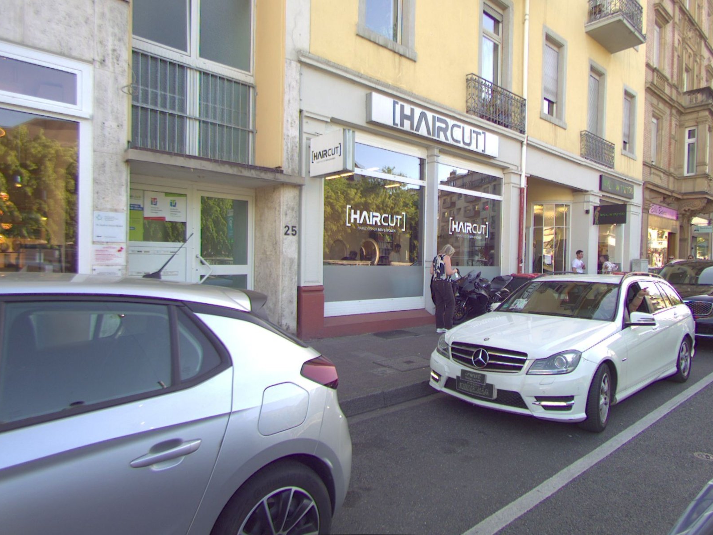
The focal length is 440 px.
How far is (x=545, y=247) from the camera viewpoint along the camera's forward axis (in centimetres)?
1443

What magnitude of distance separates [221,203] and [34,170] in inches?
161

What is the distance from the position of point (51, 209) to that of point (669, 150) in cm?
2228

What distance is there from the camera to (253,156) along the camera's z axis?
7553 millimetres

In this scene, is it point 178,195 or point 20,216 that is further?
point 20,216

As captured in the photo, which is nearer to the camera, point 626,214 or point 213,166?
point 213,166

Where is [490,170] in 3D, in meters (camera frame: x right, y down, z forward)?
(3.31, -2.28, 10.80)

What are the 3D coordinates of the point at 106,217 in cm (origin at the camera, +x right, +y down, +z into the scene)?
(-303, -59, 545)

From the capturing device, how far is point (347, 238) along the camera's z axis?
14.3m

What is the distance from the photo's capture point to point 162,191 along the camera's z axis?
21.8 ft

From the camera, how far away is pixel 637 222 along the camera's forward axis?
16708 mm

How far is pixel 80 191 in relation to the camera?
525 cm

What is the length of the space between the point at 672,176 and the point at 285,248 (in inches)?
776

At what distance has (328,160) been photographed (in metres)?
6.84

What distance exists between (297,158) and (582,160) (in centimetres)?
1030

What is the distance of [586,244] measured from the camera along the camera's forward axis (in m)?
14.3

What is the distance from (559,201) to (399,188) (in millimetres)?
5385

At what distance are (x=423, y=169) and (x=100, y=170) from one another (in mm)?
6113

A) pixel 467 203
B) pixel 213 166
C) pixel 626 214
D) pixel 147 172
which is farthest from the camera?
pixel 626 214

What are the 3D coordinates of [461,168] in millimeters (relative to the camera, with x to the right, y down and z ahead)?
(2803, -2551, 11728)

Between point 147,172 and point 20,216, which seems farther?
point 20,216

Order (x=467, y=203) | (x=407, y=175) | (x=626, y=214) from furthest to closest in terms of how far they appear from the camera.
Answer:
(x=626, y=214)
(x=467, y=203)
(x=407, y=175)

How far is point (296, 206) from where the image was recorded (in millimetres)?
7089
